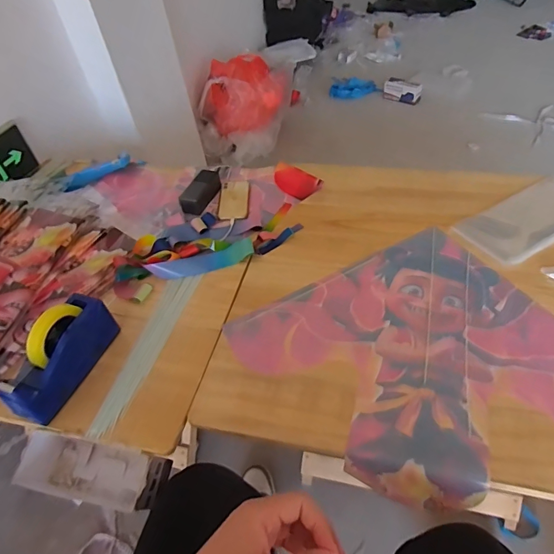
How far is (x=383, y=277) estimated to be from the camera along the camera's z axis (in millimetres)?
844

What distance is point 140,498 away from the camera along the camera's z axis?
657 millimetres

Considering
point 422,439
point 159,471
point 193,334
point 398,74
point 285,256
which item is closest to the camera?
point 422,439

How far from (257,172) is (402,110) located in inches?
58.55

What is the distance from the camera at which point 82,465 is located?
0.769m

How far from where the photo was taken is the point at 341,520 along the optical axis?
1043 millimetres

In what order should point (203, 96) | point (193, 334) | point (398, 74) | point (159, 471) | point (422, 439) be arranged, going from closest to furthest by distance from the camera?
point (422, 439), point (159, 471), point (193, 334), point (203, 96), point (398, 74)

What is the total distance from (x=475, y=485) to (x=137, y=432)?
1.649 ft

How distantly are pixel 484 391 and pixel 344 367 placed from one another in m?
0.221

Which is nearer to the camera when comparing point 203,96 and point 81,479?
point 81,479

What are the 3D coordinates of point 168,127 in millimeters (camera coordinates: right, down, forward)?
(-444, -621, 1697)

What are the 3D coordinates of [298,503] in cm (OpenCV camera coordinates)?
(1.9, 18.7, 36.2)

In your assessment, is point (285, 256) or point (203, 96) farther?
point (203, 96)

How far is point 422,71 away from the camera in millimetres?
2487

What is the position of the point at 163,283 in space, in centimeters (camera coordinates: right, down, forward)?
(-24.2, 0.9, 91.0)

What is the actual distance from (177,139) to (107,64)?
1.447 ft

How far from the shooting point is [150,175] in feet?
3.848

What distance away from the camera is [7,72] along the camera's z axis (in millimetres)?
1128

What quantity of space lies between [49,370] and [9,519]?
2.650 ft

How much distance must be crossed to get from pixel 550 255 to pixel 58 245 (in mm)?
1033

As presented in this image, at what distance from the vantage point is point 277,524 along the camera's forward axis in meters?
0.357

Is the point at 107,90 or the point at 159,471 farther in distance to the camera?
the point at 107,90

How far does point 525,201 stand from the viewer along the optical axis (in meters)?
0.920
